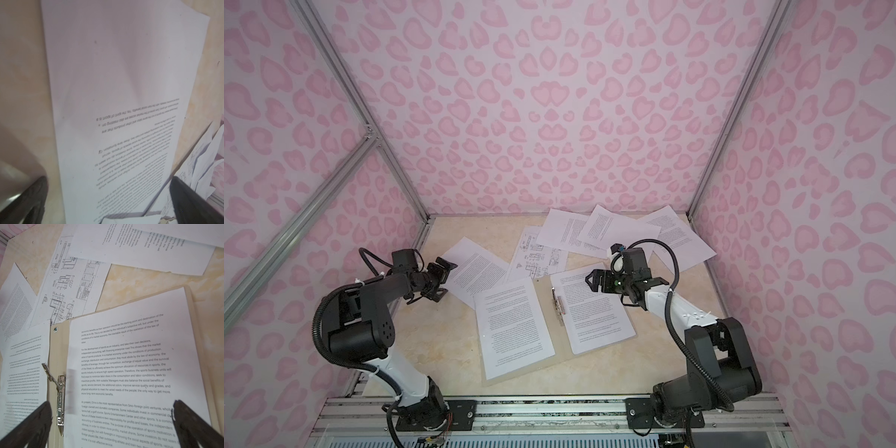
Measured sideways from the fingers, the position of the beige folder @ (57, 344) is 11 cm left.
Along where the gripper points, the separation between its tips and the beige folder @ (57, 344) is 18 cm.
